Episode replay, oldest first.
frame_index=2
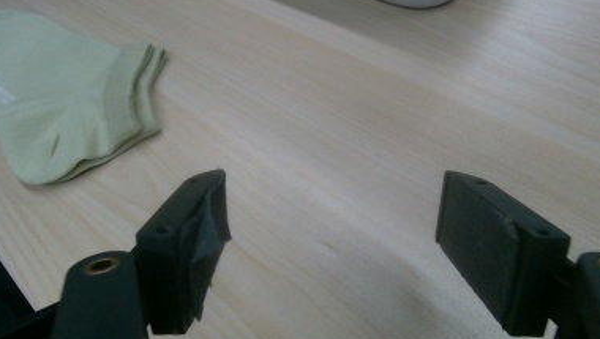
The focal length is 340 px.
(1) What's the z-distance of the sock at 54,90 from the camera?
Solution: 210 mm, roughly.
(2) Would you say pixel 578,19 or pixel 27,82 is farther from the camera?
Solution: Pixel 27,82 is the farther one.
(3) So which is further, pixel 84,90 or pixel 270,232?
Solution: Looks like pixel 84,90.
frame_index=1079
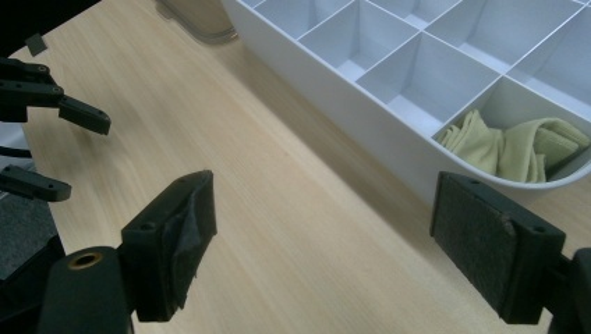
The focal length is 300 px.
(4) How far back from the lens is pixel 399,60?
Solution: The depth is 217 mm.
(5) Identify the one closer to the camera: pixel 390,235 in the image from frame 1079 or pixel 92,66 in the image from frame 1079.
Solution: pixel 390,235 in the image from frame 1079
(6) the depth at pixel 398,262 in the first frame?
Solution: Around 135 mm.
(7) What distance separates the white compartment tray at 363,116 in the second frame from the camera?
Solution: The camera is 191 mm from the white compartment tray at 363,116 in the second frame.
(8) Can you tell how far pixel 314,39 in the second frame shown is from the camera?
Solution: 238 mm.
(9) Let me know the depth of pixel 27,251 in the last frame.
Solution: That's 1005 mm.
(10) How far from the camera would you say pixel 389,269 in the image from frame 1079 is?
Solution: It's 196 mm away.
